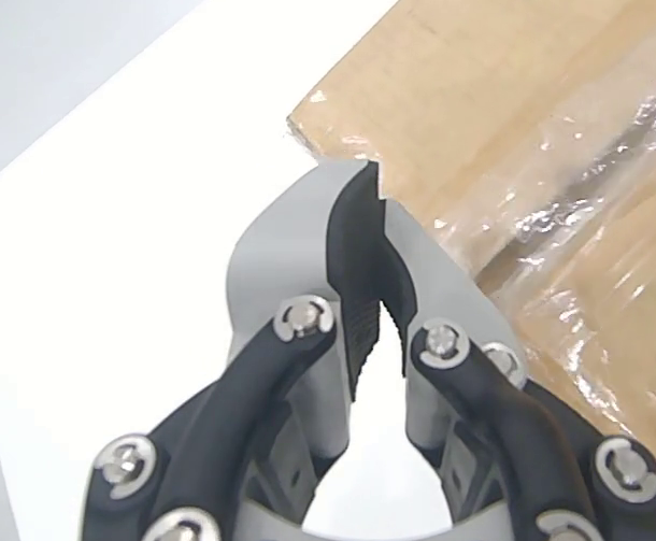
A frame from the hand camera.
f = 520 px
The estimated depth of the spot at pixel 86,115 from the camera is 0.523 m.
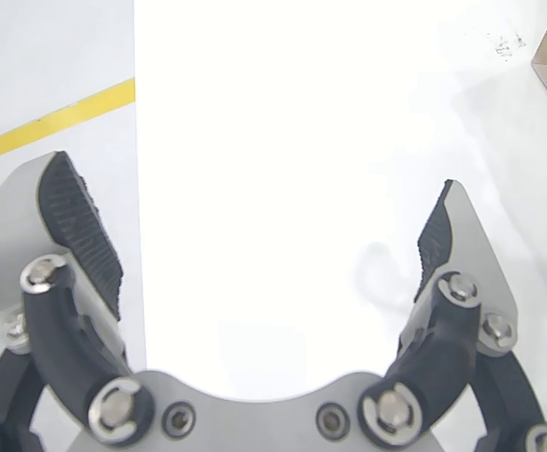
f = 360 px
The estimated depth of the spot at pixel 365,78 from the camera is 0.340 m.
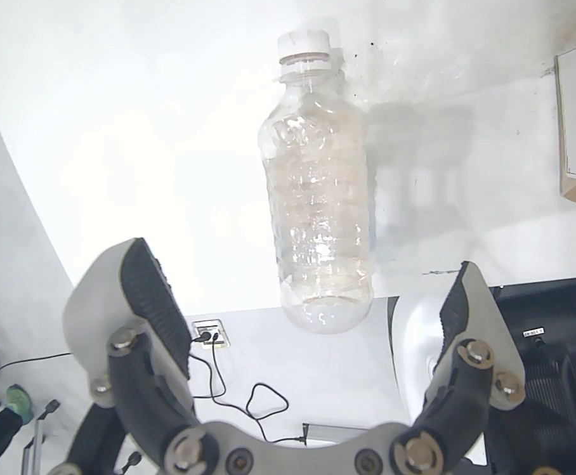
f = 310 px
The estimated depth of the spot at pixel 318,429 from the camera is 1.151 m.
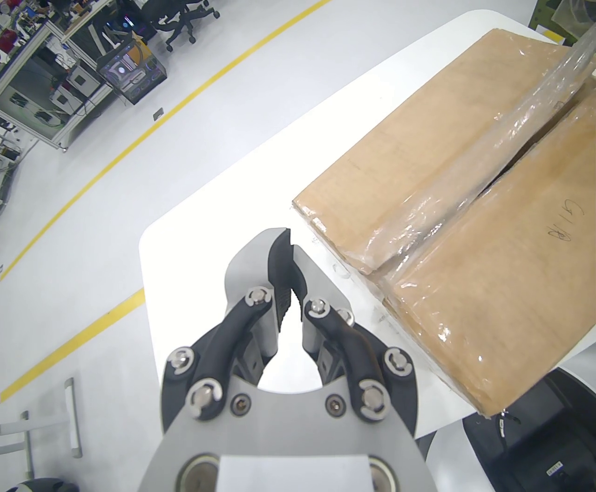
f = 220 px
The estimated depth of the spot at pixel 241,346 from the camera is 0.078 m.
